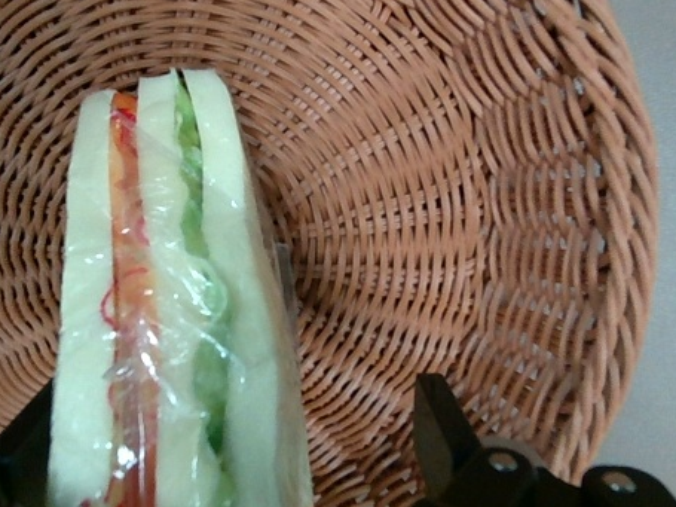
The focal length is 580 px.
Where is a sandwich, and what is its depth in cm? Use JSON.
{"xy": [234, 440], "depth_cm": 11.6}
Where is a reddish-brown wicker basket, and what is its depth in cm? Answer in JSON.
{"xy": [467, 128], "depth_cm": 19.9}
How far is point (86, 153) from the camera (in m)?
0.162
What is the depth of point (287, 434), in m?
0.127
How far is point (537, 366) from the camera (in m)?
0.188
